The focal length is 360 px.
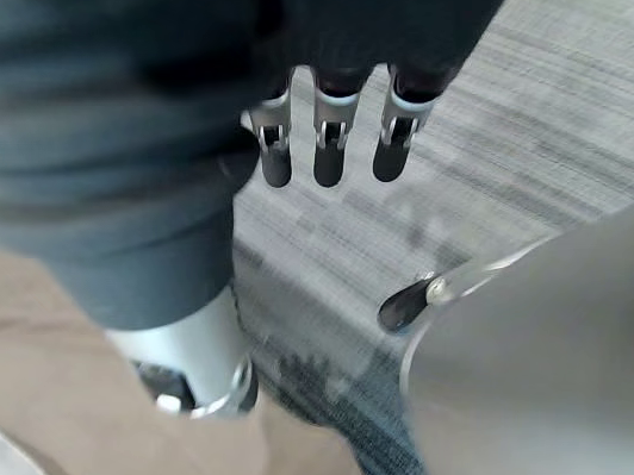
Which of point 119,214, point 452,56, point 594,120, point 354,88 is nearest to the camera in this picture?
point 119,214

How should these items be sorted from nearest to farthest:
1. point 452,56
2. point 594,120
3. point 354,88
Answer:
1. point 452,56
2. point 354,88
3. point 594,120

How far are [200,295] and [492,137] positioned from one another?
1.948ft

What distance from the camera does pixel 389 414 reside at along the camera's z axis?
55.4 centimetres

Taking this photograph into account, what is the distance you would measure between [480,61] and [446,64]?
0.60m

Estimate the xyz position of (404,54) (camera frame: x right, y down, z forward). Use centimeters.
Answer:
(1.8, -3.8, 7.9)

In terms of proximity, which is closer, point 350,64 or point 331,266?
point 350,64

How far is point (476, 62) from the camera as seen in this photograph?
0.60 meters

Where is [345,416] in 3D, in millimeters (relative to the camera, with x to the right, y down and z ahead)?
(45, 289, 573)

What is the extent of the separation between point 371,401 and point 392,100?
531 millimetres

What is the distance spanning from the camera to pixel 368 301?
1.928 ft

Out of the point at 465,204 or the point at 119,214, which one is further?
the point at 465,204

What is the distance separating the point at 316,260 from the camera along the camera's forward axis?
624 millimetres

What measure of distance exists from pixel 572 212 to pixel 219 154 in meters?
0.59

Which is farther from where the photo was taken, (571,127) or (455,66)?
(571,127)

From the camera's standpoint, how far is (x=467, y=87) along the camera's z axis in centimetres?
59.3

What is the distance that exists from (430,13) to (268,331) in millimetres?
608

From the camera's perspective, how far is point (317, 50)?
0.07 meters

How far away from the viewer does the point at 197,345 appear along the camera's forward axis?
0.290ft

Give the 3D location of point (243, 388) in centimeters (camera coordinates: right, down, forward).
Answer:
(-2.3, 4.7, 10.9)

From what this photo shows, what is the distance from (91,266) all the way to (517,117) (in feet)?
2.08

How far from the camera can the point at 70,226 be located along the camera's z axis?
2.32 inches

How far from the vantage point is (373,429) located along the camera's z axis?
0.56 m
